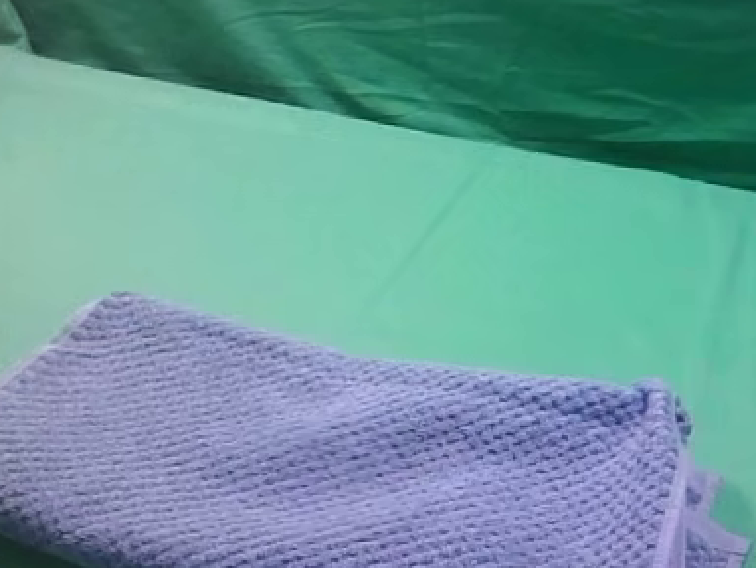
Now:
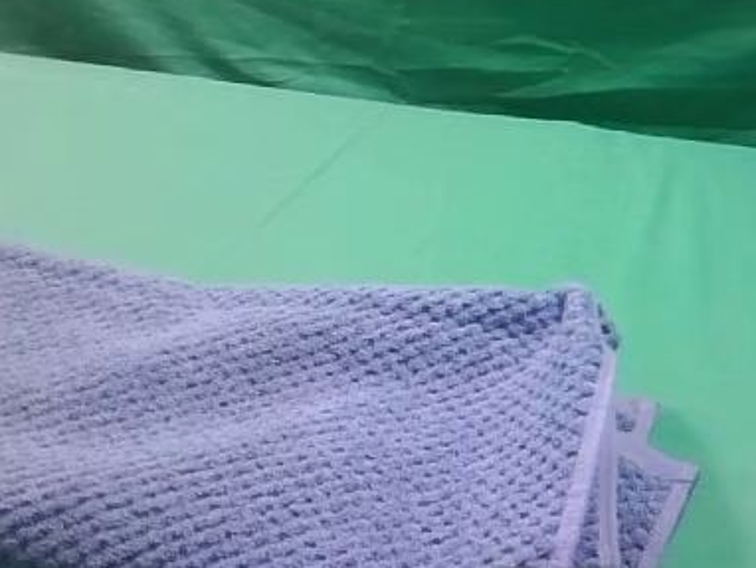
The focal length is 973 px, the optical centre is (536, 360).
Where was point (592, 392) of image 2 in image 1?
[669, 493]
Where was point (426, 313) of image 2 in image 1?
[536, 402]
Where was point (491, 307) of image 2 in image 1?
[589, 400]
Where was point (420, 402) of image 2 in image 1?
[531, 482]
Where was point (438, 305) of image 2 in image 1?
[545, 396]
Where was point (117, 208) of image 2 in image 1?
[271, 260]
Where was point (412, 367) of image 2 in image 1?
[525, 449]
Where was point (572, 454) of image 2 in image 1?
[652, 547]
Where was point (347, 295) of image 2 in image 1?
[472, 381]
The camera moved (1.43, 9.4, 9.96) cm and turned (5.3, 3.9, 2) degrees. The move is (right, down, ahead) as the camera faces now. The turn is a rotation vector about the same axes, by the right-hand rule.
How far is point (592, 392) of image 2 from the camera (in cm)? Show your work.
Same point in image 1: (669, 493)
Lens distortion: small
With the camera's turn undone = (669, 493) rotated by (-5.3, -3.9, -2) degrees = (610, 581)
Disparity in y = 581 − 392 = 189 px
Pixels from centre = 581 − 360 = 221 px
Depth = (focal length × move down − pixels from centre × move ahead) / disparity = (973 × 9.4 − 221 × 9.96) / 189 = (9146.2 − 2201.16) / 189 = 6945.04 / 189 = 36.7 cm
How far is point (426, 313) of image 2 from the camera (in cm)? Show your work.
Same point in image 1: (536, 402)
Lens distortion: small
With the camera's turn undone = (536, 402) rotated by (-5.3, -3.9, -2) degrees = (472, 494)
Disparity in y = 494 − 313 = 181 px
Pixels from centre = 494 − 360 = 134 px
Depth = (focal length × move down − pixels from centre × move ahead) / disparity = (973 × 9.4 − 134 × 9.96) / 181 = (9146.2 − 1334.64) / 181 = 7811.56 / 181 = 43.2 cm
